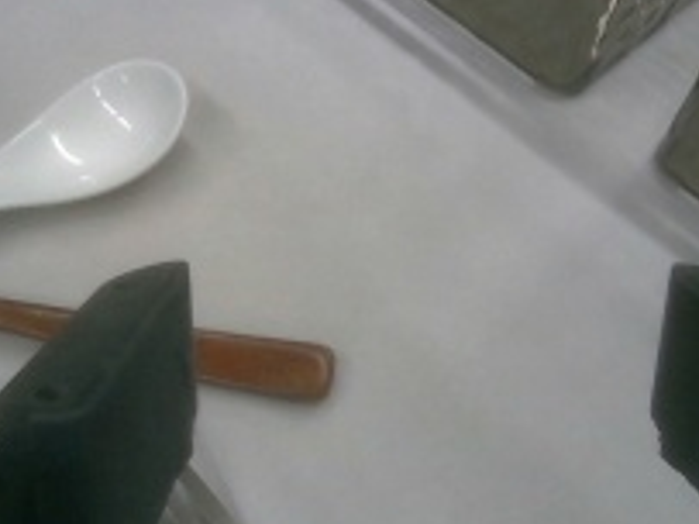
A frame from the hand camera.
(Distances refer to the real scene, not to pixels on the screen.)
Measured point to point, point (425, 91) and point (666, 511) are 0.151 meters apart.
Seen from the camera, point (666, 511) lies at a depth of 0.191 meters.
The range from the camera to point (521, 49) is 0.256 meters.
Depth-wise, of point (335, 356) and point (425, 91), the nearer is point (335, 356).
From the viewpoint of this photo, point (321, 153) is 0.245 meters away.
